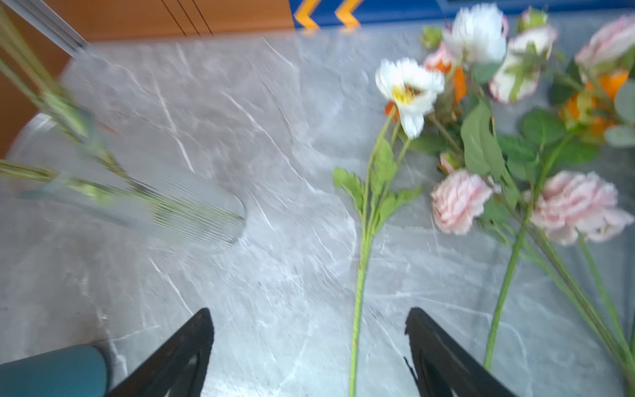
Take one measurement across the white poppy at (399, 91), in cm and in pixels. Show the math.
Physical span: about 6.6 cm
Opposite edges: (375, 78), (433, 109)
Apparent span = sqrt((433 - 375)^2 + (109 - 78)^2) = 66 px
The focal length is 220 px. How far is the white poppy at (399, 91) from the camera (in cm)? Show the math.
Distance = focal length * physical span / apparent span = 220 * 6.6 / 66 = 22.0 cm
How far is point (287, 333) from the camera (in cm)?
26.6
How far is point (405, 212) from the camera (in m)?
0.29
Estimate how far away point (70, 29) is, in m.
0.57
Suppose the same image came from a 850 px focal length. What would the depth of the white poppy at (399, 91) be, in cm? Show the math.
Distance = focal length * physical span / apparent span = 850 * 6.6 / 66 = 85.0 cm
